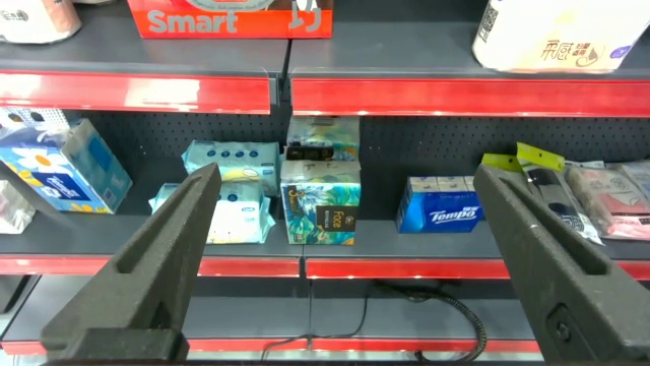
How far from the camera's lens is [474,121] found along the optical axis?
29.70 inches

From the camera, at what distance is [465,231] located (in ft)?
2.274

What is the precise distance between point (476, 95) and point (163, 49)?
0.370m

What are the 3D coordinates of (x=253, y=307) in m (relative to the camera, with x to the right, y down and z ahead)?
(-0.225, 0.357, 0.989)

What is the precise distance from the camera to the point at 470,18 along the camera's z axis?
464 mm

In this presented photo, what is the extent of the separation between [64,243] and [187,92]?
0.557m

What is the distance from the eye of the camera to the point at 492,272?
26.96 inches

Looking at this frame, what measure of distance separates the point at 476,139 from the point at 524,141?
11.8 centimetres

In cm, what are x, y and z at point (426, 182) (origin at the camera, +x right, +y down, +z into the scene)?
(18.0, -1.1, 61.4)

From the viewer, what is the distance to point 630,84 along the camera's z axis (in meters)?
0.364

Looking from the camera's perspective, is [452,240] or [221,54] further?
[452,240]

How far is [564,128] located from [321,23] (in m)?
0.670

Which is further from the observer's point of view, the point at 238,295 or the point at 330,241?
the point at 238,295

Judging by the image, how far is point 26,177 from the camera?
0.653m

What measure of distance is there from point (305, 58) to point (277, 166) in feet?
1.159

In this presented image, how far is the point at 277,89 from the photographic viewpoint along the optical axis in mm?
364

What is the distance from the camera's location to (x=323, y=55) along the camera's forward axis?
38.7 centimetres

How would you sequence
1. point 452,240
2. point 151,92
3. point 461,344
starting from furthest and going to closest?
1. point 461,344
2. point 452,240
3. point 151,92

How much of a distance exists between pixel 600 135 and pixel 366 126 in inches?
21.99

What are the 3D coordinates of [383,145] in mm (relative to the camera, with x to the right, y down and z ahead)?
(132, -102, 799)

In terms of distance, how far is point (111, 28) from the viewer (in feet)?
1.398

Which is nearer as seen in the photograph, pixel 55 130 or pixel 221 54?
pixel 221 54

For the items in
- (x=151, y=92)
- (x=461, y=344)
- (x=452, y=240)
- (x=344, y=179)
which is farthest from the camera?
(x=461, y=344)
